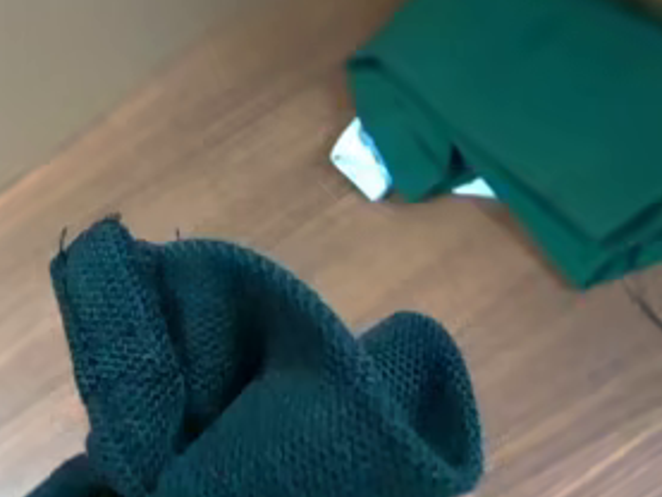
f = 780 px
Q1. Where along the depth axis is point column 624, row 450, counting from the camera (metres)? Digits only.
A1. 0.503

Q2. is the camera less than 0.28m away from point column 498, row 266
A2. no

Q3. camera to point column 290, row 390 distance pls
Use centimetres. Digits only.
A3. 8.2

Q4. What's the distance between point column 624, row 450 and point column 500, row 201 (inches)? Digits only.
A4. 7.0

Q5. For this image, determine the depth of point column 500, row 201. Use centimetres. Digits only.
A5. 57.4

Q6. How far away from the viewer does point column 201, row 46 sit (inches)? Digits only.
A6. 29.5

